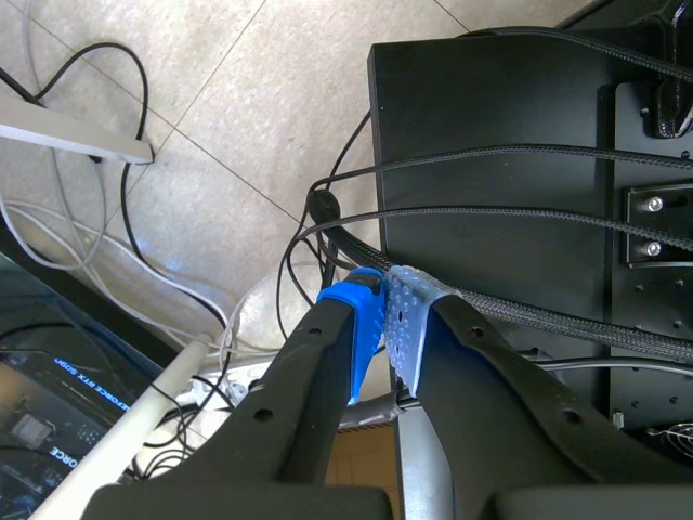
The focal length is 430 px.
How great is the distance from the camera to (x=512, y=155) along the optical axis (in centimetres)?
28.9

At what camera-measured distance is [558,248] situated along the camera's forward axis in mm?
303

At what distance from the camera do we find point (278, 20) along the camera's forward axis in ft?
2.367

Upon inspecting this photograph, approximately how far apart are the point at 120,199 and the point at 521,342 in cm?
72.9

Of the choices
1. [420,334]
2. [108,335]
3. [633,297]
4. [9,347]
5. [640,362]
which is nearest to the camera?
[420,334]

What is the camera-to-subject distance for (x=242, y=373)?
80.3 centimetres

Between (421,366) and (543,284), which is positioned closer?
(421,366)

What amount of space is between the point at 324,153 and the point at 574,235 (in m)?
0.541

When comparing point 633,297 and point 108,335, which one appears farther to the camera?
point 108,335

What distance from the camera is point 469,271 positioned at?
0.993 ft

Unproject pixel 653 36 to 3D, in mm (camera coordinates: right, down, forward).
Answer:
(199, -153, 276)

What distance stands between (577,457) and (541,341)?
0.890 feet

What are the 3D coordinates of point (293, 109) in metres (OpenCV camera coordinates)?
(-0.098, -0.281, 0.750)

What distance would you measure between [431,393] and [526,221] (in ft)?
0.763

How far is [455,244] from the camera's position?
0.980 ft

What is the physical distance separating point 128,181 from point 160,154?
0.077 meters

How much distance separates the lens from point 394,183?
289 mm

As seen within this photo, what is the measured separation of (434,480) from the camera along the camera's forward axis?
32.8cm

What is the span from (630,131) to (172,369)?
0.639 meters

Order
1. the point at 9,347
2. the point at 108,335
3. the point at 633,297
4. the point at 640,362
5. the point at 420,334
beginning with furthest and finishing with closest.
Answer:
the point at 108,335
the point at 9,347
the point at 633,297
the point at 640,362
the point at 420,334

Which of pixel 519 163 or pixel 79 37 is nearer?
pixel 519 163

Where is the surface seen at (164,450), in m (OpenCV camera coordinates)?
(-0.355, 0.347, 0.808)

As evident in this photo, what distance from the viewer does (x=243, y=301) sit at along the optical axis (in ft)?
2.630
